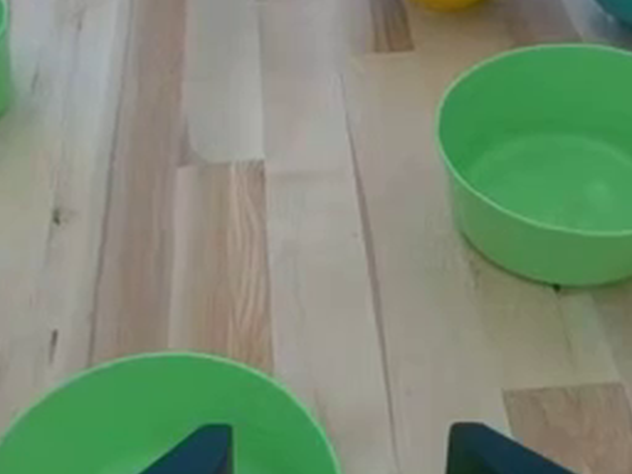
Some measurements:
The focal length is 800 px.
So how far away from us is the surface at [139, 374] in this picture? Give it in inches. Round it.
11
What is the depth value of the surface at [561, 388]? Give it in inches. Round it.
12
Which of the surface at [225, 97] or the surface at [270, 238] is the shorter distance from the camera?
surface at [270, 238]
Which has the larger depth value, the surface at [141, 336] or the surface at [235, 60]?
surface at [235, 60]
